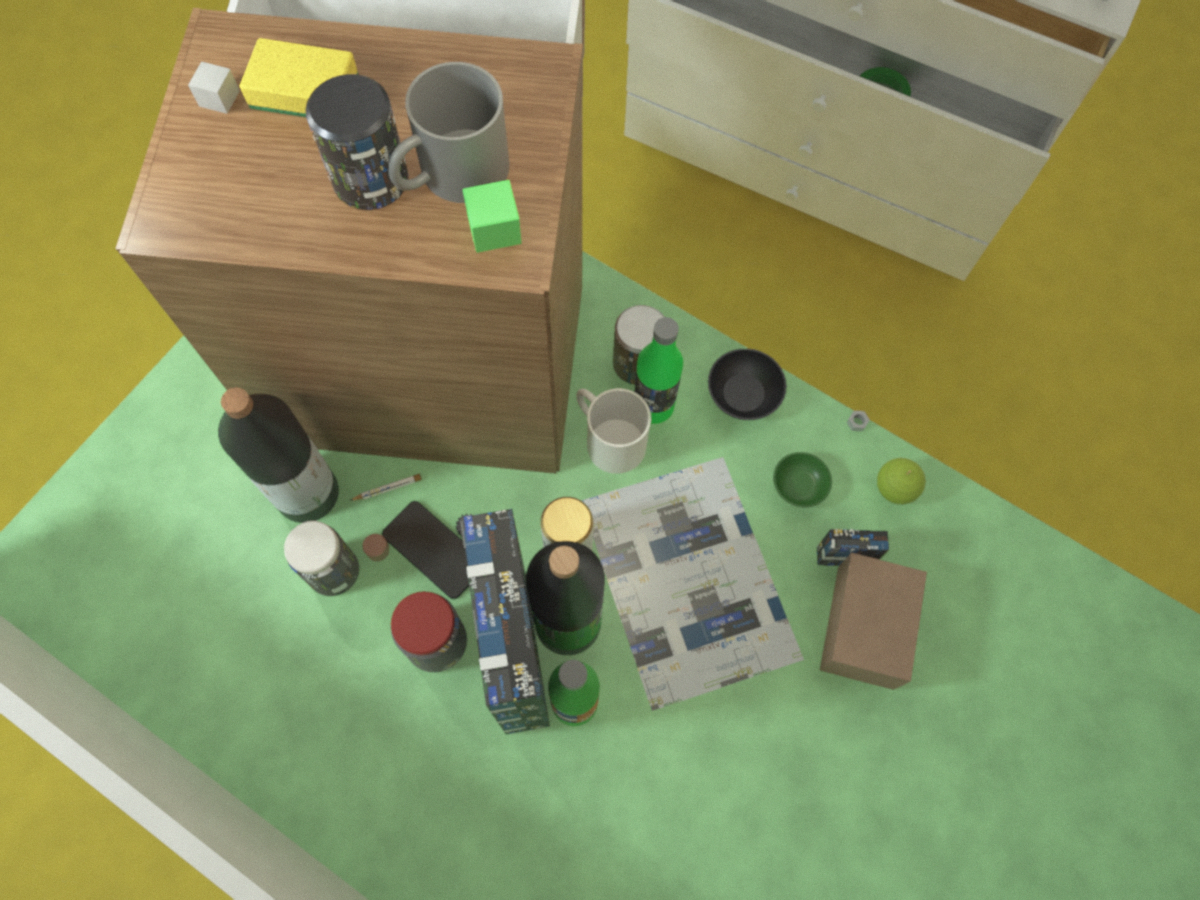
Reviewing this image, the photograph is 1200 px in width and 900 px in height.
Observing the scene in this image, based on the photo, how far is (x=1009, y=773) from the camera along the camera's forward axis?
4.179ft

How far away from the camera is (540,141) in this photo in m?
1.012

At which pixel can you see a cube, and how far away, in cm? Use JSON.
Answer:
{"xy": [214, 87], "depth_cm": 99.2}

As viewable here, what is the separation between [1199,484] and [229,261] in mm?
2156

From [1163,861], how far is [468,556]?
36.64 inches

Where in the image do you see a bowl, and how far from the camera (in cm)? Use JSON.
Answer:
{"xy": [802, 479], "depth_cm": 140.8}

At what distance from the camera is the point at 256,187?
0.987 metres

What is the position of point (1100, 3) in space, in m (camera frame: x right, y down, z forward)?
(0.862, -0.769, 1.747)

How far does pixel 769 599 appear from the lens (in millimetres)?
1349

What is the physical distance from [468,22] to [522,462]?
0.556 meters

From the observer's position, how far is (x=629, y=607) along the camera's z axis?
4.403 feet

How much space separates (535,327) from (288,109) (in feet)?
1.074

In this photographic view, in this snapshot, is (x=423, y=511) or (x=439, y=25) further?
(x=423, y=511)

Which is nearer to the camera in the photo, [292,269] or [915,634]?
[292,269]

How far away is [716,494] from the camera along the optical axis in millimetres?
1402

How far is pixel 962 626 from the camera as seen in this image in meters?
1.341

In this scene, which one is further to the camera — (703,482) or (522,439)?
(703,482)

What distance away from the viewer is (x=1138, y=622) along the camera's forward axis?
1346 millimetres

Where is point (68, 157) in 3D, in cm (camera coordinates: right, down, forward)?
(-133.0, -73.2, 253.7)
